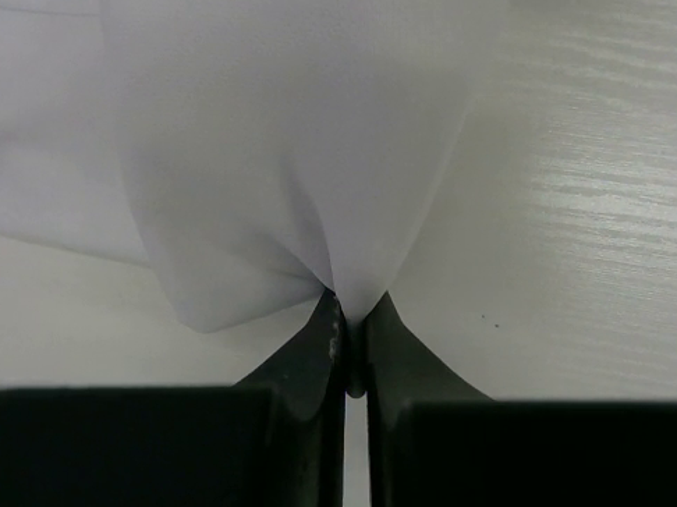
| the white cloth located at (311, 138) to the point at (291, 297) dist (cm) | 5.1 |
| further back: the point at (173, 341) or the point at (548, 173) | point at (173, 341) |
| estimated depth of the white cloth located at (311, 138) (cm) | 15.1 |
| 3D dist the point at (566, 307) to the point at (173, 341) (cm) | 13.3 |
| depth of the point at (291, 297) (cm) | 17.4 |
